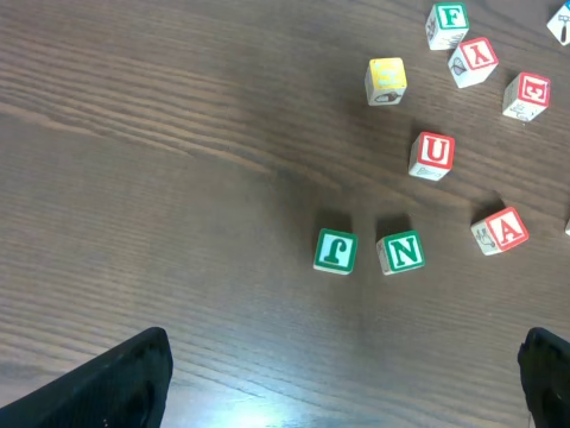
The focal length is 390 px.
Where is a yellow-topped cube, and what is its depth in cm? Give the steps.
Pixel: (385, 81)
Opposite edges: (386, 58), (386, 104)
Apparent span = 104 - 58 = 46 px
True span ~ 3.9 cm
Distance = focal length * true span / apparent span = 390 * 3.9 / 46 = 33.1 cm
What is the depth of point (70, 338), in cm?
29.9
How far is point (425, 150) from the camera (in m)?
0.329
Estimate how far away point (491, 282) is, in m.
0.340
